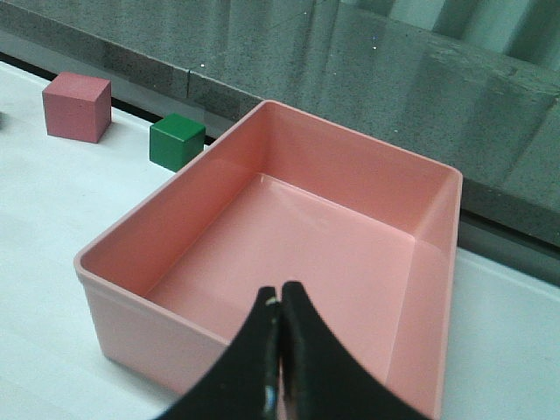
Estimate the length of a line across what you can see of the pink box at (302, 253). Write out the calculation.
Physical span ≈ 25.9 cm
Edges: (101, 235), (452, 268)
Apparent span = √((452 - 101)² + (268 - 235)²) = 353 px
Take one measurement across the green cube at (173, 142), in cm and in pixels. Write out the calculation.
Physical span ≈ 6.6 cm
Edges: (163, 167), (185, 117)
Apparent span = √((185 - 163)² + (167 - 117)²) = 55 px
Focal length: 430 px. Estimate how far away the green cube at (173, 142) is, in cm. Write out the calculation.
Distance from the camera = focal length · physical span / apparent span = 430 · 6.6 / 55 = 51.6 cm
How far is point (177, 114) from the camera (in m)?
0.54
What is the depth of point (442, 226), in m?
0.42
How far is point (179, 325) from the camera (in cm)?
24.5
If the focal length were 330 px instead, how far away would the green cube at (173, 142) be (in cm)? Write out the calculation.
Distance from the camera = focal length · physical span / apparent span = 330 · 6.6 / 55 = 39.6 cm
